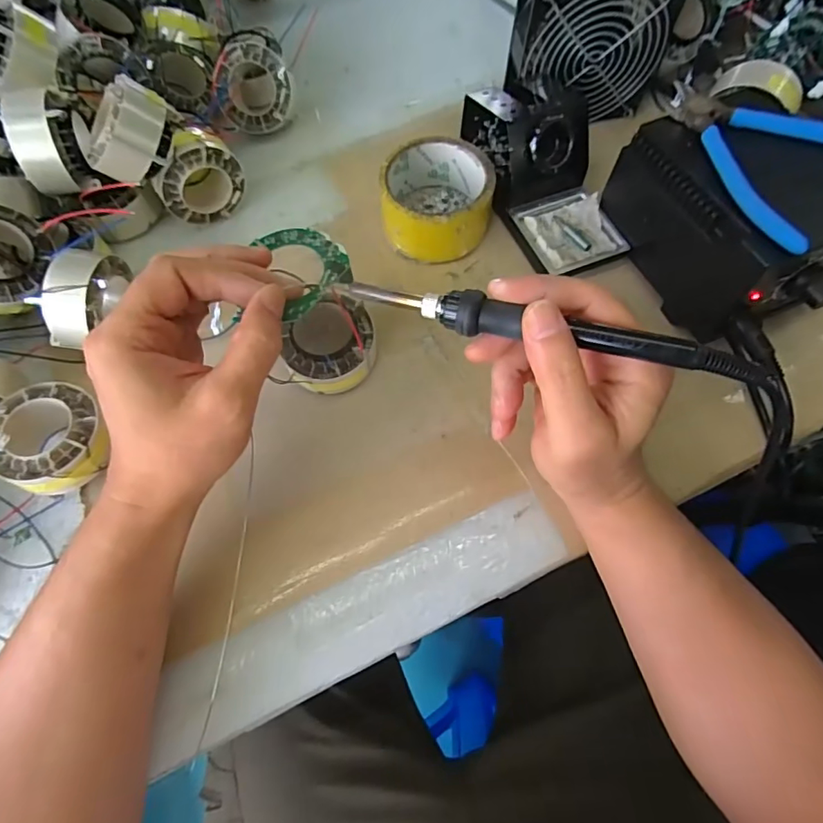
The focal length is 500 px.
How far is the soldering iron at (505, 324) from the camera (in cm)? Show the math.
Opposite edges: (334, 288), (752, 362)
True size across the view ≈ 20.2 cm
Size in the image = √((752 − 334)² + (362 − 288)²) = 424 px
Distance = focal length × true size ÷ size in the image = 500 × 20.2 ÷ 424 = 23.8 cm
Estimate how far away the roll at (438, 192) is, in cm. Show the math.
Opposite edges: (436, 136), (436, 264)
True size across the view ≈ 10.1 cm
Size in the image = 264 − 136 = 128 px
Distance = focal length × true size ÷ size in the image = 500 × 10.1 ÷ 128 = 39.5 cm
